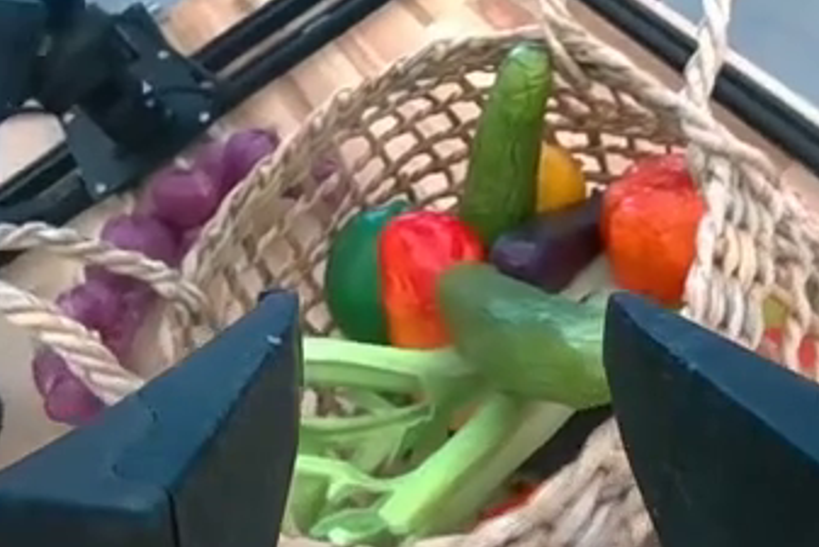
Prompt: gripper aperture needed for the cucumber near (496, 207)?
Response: 3.5 cm.

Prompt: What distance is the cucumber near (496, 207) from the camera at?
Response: 41.1 cm.

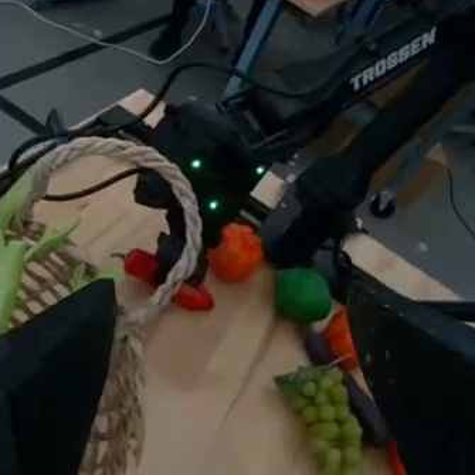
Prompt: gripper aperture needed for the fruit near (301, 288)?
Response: 7.4 cm.

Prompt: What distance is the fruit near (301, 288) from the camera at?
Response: 61.3 cm.

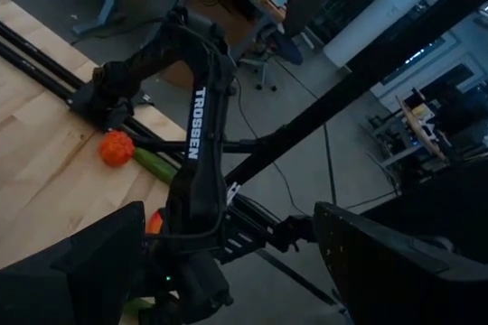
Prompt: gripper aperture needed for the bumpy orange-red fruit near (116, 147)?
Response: 7.3 cm.

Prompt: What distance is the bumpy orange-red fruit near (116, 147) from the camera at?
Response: 63.5 cm.

